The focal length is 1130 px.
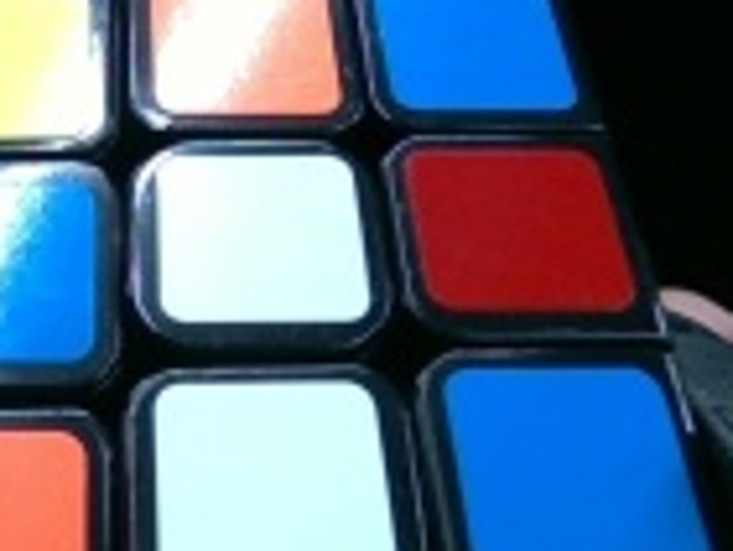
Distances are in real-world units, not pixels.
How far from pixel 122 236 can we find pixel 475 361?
2.9cm

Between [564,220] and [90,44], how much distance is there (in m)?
0.042

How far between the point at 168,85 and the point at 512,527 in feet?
0.148

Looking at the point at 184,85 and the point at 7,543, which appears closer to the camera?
the point at 7,543

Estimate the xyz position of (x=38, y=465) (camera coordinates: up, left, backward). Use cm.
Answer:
(-1.3, 2.3, -7.7)

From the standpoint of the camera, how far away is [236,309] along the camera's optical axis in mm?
85

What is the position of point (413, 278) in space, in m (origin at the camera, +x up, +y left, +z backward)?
(0.000, -0.003, -0.089)

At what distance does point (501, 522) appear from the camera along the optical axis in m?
0.080

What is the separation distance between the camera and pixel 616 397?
0.286ft

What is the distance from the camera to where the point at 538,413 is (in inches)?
3.35

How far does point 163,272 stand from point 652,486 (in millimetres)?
38

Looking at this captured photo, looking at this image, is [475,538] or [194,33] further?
[194,33]

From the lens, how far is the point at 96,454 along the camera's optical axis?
0.078 metres

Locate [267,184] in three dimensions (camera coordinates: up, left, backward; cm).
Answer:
(0.7, 0.8, -9.1)

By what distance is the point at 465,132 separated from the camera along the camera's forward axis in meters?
0.098

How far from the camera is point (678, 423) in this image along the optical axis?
0.286 feet

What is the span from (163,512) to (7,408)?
0.57 inches

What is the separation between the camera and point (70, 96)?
0.093m

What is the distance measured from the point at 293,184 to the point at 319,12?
0.062 feet

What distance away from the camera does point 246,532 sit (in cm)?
7.6
